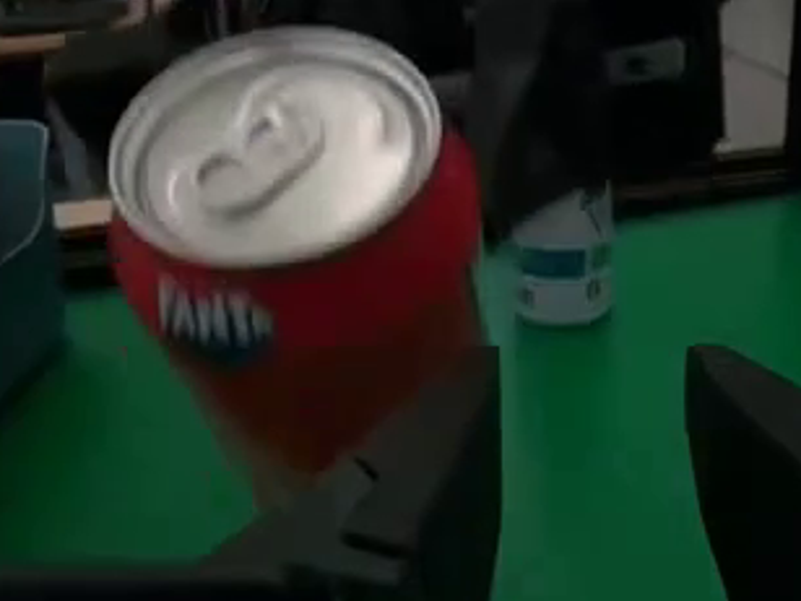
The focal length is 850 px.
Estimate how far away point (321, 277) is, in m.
0.134
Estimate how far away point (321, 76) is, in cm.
15.2
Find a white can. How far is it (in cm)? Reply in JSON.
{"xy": [563, 240], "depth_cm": 43.8}
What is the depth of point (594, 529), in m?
0.322
